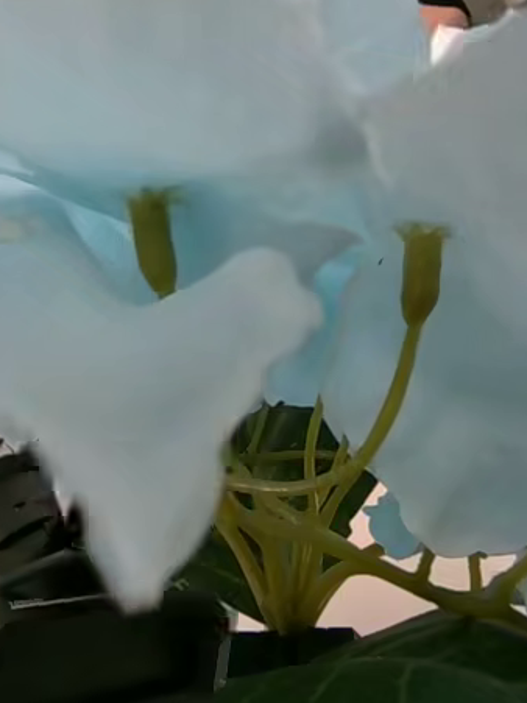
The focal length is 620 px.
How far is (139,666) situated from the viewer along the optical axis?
26.1cm

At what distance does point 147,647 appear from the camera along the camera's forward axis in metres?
0.26

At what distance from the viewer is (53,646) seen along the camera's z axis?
0.782 ft

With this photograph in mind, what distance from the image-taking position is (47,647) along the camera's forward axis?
23.7 centimetres

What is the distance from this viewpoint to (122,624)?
10.02 inches

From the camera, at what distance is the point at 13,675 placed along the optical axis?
9.10 inches

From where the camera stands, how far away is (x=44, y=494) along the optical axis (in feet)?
1.11
